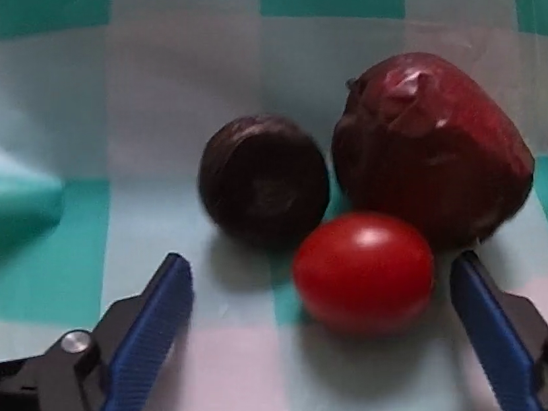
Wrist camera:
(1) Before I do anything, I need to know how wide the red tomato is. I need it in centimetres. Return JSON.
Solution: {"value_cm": 3.8}
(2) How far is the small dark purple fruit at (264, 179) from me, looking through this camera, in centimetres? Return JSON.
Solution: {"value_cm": 11.4}
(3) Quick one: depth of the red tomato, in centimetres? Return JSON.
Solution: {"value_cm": 9.7}
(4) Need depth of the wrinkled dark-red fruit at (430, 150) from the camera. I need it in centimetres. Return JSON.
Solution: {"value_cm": 10.5}
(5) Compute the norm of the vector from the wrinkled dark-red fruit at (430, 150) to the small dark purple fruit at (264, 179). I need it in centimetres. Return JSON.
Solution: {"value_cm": 4.7}
